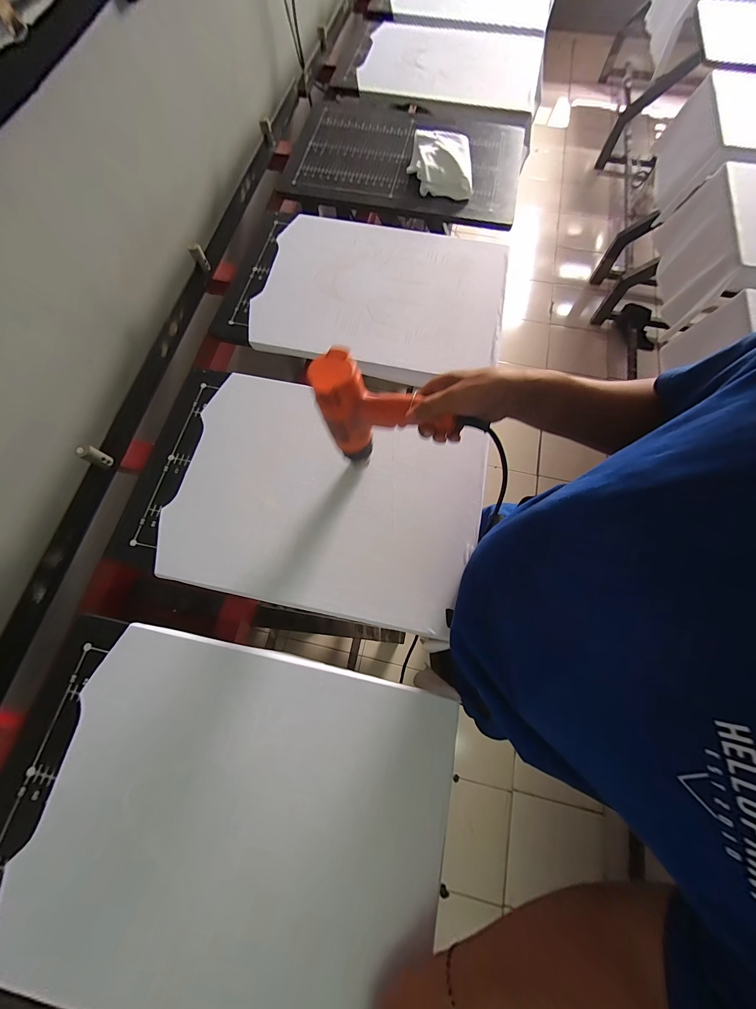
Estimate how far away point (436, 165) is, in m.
0.826
